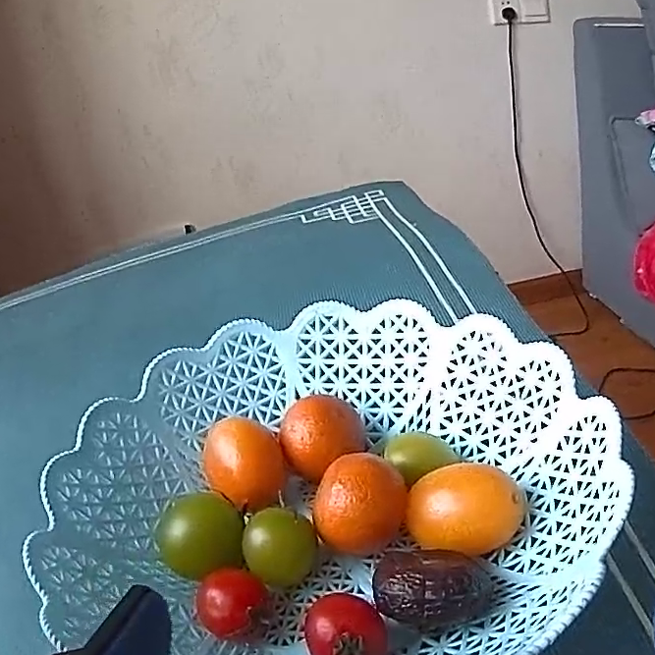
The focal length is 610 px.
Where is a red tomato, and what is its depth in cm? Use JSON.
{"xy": [345, 628], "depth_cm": 17.7}
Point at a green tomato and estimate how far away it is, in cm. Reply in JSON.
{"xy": [197, 531], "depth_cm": 21.3}
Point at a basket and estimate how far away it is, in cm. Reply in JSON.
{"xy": [503, 399], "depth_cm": 26.2}
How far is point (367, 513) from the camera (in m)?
0.212
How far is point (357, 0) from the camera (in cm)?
124.8
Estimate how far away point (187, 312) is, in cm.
43.6
